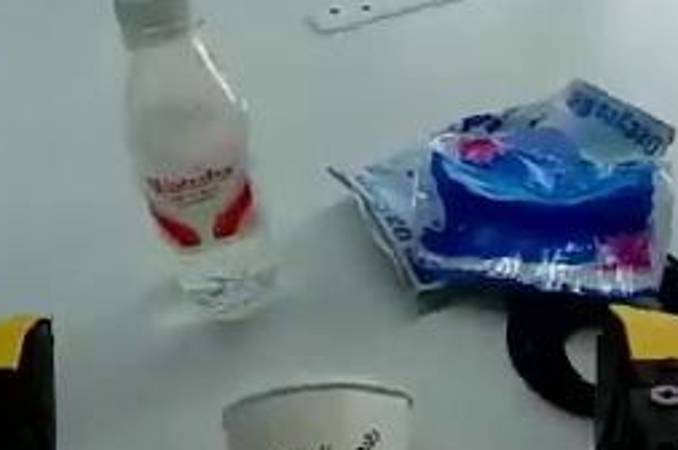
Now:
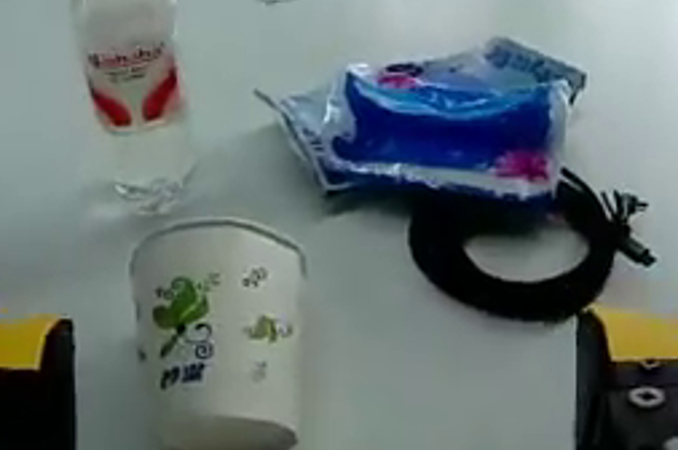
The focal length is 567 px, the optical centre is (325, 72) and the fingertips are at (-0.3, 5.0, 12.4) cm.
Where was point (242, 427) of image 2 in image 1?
out of view
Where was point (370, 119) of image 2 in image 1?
[460, 203]
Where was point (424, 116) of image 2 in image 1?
[521, 202]
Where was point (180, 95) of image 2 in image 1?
[255, 206]
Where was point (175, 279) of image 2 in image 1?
out of view
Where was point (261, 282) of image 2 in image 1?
[374, 447]
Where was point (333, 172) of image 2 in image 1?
[424, 270]
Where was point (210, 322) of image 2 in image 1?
out of view
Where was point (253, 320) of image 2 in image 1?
out of view
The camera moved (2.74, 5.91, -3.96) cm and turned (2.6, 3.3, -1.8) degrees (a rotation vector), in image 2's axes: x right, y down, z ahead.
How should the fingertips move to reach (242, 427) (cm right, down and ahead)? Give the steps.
In image 1: out of view, so can't triangulate
Depth by eye ≈ 15.4 cm
Right of the camera ≈ -2.7 cm
Down from the camera ≈ 11.3 cm
From the fingertips = (right, down, depth) - fingertips = (-2.7, 11.3, 15.4) - (-0.3, 5.0, 12.4) = (-2.4, 6.3, 3.0) cm
Would closing now pinch that exact spot? no
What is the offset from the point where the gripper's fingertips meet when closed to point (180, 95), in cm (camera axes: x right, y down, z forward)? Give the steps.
In image 1: (255, 206)
Lens distortion: small
Corrected for the turn = (255, 206) rotated by (-2.6, -3.3, 1.8) degrees = (216, 232)
Parallax in y = 232 - 95 = 137 px
Pixels from centre = 232 - 72 = 160 px
Depth = (focal length * move down - pixels from centre * move ahead) / parallax = (567 * 5.91 - 160 * (-3.96)) / 137 = (3350.97 - (-633.6)) / 137 = 3984.57 / 137 = 29.1 cm
Right of the camera ≈ -7.6 cm
Down from the camera ≈ 1.2 cm
From the fingertips = (right, down, depth) - fingertips = (-7.6, 1.2, 29.1) - (-0.3, 5.0, 12.4) = (-7.3, -3.8, 16.7) cm
Would closing now pinch that exact spot? no
